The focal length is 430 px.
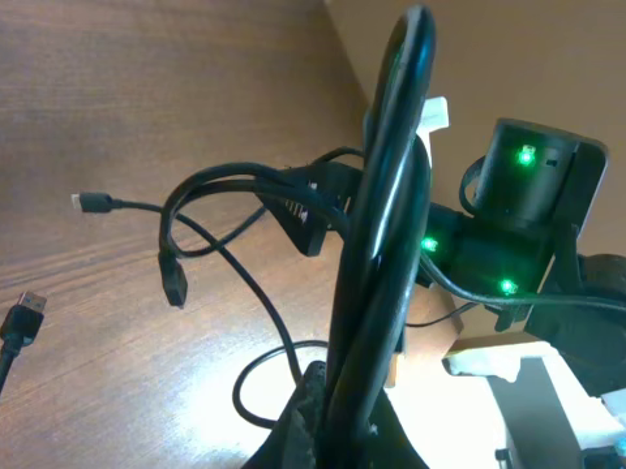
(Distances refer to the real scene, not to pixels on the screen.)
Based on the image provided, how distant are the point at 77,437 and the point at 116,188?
24.4cm

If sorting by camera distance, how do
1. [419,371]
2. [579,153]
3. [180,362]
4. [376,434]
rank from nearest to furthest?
1. [376,434]
2. [579,153]
3. [180,362]
4. [419,371]

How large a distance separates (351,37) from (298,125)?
330mm

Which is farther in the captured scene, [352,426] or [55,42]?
[55,42]

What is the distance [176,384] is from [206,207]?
212 mm

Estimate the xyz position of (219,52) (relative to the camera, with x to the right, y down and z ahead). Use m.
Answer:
(-0.137, -0.271, 0.642)

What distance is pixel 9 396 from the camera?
1.179 feet

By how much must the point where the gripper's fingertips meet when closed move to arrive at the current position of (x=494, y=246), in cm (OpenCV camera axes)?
(11.2, -2.6, 17.2)

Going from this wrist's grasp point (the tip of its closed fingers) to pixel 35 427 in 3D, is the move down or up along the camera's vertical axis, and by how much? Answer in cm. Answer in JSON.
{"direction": "down", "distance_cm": 12.5}

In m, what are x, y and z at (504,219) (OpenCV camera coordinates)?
(0.122, -0.010, 0.260)

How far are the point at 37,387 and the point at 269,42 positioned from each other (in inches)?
23.79

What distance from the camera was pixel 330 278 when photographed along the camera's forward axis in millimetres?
664

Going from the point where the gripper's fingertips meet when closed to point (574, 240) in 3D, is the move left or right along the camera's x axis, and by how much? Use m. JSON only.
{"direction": "right", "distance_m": 0.148}

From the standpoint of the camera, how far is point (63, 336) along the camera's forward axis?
39.7cm

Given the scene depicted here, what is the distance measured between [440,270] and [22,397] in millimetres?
352

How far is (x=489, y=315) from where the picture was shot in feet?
2.878

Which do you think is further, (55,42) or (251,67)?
(251,67)

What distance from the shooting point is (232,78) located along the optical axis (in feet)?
2.116

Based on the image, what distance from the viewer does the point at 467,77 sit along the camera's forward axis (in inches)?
31.43

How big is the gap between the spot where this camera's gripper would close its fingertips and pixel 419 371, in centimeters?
71.8

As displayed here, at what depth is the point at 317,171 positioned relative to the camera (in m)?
0.286

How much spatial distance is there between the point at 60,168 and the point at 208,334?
22.9cm

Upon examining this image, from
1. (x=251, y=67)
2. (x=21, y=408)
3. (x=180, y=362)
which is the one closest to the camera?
(x=21, y=408)

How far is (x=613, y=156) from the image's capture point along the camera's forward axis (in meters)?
0.693

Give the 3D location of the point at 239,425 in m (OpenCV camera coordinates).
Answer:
(-0.083, 0.217, 0.486)

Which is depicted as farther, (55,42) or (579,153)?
(55,42)

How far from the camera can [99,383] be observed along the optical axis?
0.405 metres
